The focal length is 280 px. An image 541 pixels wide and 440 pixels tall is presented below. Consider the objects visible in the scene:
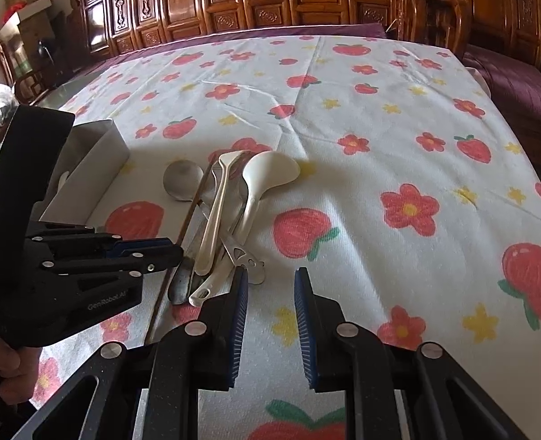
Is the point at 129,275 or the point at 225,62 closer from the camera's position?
the point at 129,275

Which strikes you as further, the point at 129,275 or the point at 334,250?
the point at 334,250

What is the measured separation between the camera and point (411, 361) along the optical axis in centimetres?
6.9

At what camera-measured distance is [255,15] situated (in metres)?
1.051

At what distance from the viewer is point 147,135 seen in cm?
35.9

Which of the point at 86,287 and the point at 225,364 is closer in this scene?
the point at 225,364

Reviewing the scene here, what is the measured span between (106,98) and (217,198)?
1.643 ft

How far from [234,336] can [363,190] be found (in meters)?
0.198

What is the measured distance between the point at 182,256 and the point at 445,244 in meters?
0.215

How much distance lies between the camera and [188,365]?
64 mm

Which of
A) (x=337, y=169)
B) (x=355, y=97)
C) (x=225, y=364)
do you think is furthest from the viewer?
(x=355, y=97)

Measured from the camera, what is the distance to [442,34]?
623 mm

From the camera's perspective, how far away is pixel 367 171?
0.255 metres

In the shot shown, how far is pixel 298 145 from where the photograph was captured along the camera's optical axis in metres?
0.292

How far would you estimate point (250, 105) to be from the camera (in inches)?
14.34

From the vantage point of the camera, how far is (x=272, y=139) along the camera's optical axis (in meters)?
0.306

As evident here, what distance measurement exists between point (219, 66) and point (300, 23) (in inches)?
32.75

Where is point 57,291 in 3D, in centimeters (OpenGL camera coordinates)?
(-9.5, -3.3, -9.5)

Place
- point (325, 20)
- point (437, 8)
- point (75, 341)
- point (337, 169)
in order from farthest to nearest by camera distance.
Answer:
point (325, 20) → point (437, 8) → point (337, 169) → point (75, 341)

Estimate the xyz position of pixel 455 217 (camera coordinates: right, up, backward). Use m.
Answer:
(0.164, 0.001, -0.208)

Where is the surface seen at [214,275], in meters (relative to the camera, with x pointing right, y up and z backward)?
(-0.042, -0.041, -0.202)

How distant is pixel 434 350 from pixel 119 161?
36.5 cm

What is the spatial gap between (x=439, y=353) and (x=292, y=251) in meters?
0.154
